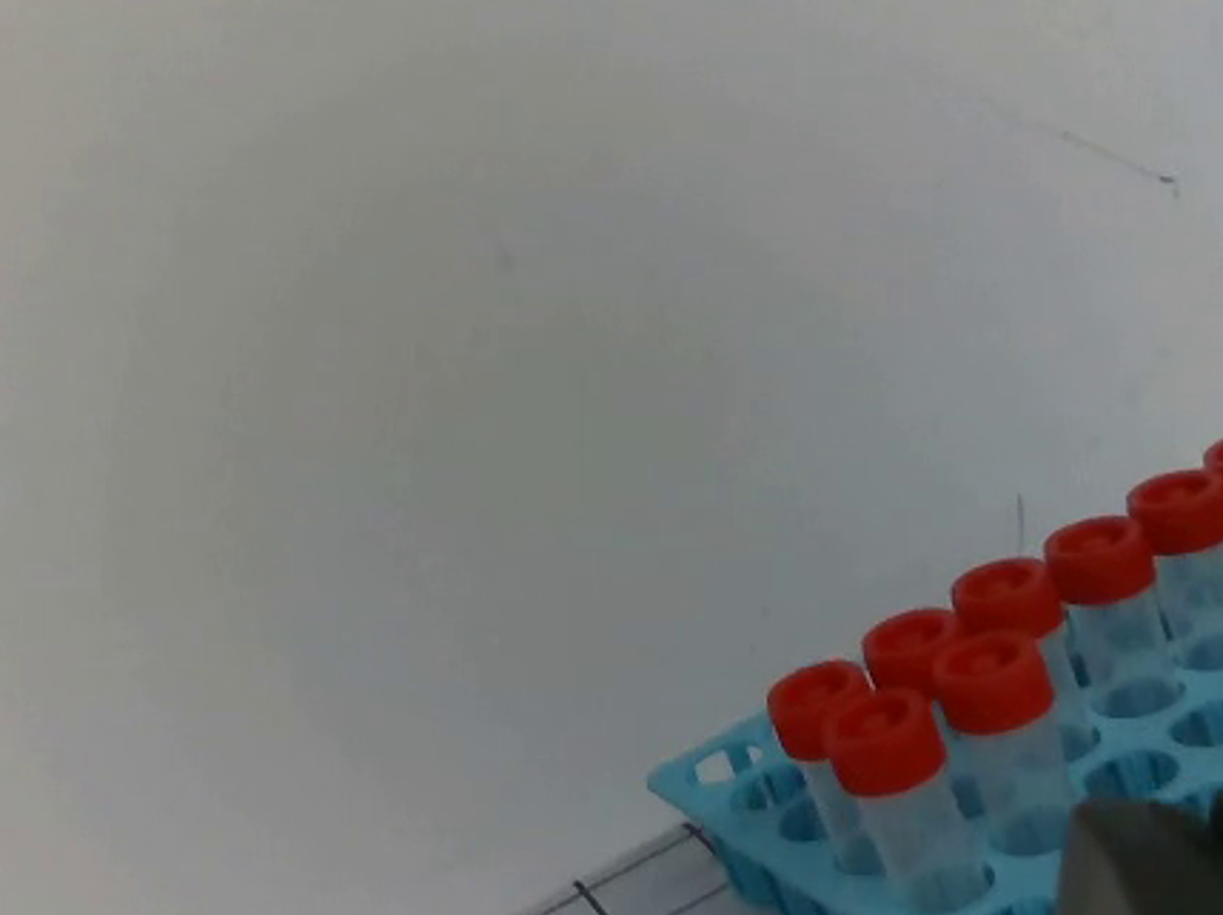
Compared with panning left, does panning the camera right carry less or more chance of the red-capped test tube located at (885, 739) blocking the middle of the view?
More.
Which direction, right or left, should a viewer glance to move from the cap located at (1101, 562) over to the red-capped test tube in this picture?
Left.
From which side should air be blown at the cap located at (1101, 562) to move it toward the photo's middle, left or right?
Right.
